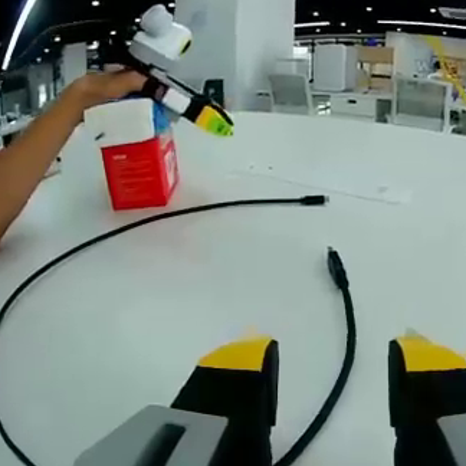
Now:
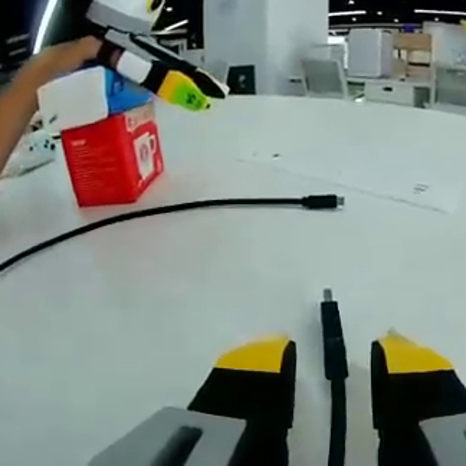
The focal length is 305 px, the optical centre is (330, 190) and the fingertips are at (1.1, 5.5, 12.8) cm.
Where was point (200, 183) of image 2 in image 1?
[212, 189]
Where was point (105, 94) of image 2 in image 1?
[152, 120]
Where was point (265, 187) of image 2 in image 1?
[268, 191]
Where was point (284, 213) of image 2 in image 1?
[287, 209]
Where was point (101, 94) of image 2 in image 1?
[148, 120]
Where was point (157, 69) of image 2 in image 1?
[194, 104]
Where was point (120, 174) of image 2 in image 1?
[155, 183]
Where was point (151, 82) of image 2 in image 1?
[190, 114]
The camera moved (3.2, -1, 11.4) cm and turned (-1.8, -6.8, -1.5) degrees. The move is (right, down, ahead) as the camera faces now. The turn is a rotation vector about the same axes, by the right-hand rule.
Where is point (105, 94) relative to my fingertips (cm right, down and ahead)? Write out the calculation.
Same point in image 1: (152, 120)
Lens distortion: too large to triangulate
Depth ≈ 20.8 cm
Right of the camera ≈ -20.1 cm
Down from the camera ≈ -8.6 cm
Offset = (right, down, depth) - fingertips = (-20.1, -8.6, 20.8) - (1.1, 5.5, 12.8) = (-21.2, -14.1, 8.0) cm
Between the fingers? no
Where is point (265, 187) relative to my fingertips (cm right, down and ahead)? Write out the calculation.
Same point in image 1: (268, 191)
Lens distortion: small
Without the rotation = (268, 191) rotated by (1.8, 6.8, 1.5) degrees = (305, 180)
Disparity in x = 305 - 265 = 40 px
Pixels from centre = 305 - 330 = -25 px
Depth = (focal length · move right - pixels from centre · move ahead) / disparity = (305 · 3.2 - (-25) · 11.4) / 40 = (976 - (-285)) / 40 = 1261 / 40 = 31.5 cm
Right of the camera = (x - centre x) · depth / focal length = (265 - 330) · 31.5 / 305 = -6.7 cm
Down from the camera = (y - centre y) · depth / focal length = (187 - 190) · 31.5 / 305 = -0.3 cm
Offset = (right, down, depth) - fingertips = (-6.7, -0.3, 31.5) - (1.1, 5.5, 12.8) = (-7.8, -5.8, 18.7) cm
Between the fingers? no
